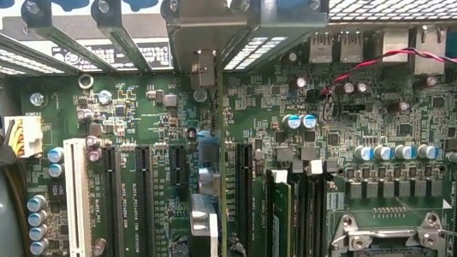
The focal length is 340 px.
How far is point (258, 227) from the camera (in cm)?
21.5
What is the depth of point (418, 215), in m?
0.217
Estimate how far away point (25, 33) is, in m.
0.117
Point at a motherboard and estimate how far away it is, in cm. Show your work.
Location: (341, 182)
Edge pixels: (27, 166), (455, 199)
Apparent size = √((455 − 27)² + (199 − 166)²) = 429 px
Real size ≈ 27.5 cm
Distance from the camera = focal length × real size ÷ apparent size = 340 × 27.5 ÷ 429 = 21.8 cm
